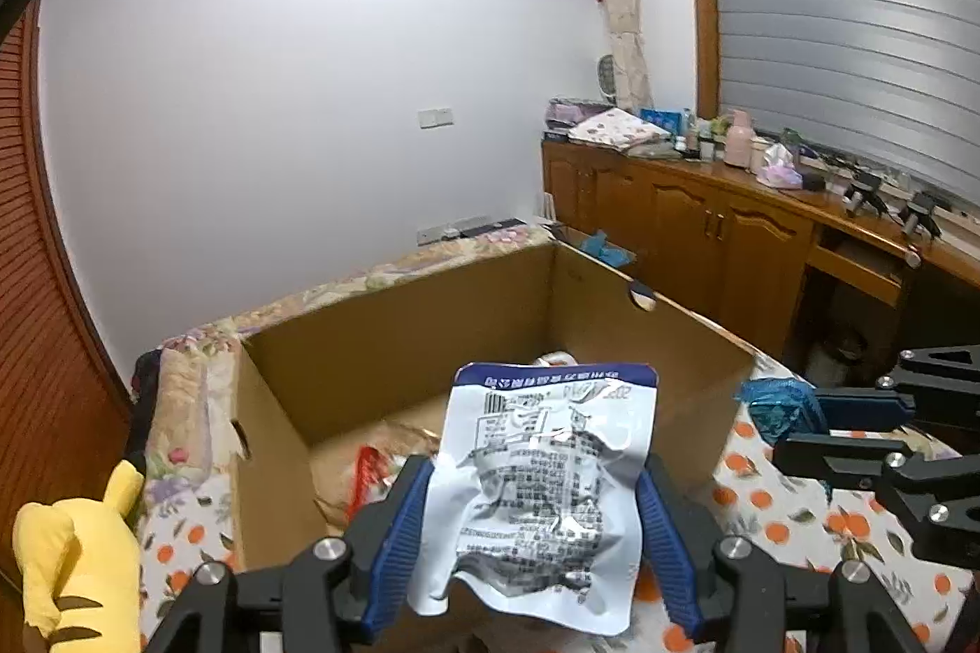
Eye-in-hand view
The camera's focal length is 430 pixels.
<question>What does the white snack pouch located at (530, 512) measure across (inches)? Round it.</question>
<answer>2 inches</answer>
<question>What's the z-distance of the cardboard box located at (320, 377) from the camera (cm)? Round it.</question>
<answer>34 centimeters</answer>
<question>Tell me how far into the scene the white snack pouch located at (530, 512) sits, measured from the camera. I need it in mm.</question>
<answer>103 millimeters</answer>
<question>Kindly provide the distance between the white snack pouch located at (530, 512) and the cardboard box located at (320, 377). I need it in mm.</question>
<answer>301 millimeters</answer>
